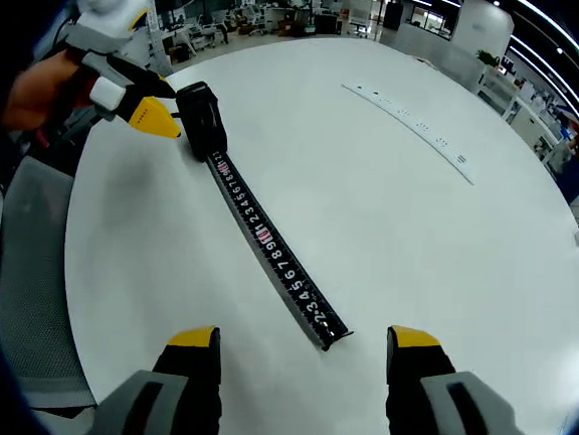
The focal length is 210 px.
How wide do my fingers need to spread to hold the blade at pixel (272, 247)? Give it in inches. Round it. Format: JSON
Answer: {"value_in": 1}
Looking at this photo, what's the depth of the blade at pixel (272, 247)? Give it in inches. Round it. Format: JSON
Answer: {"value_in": 7}
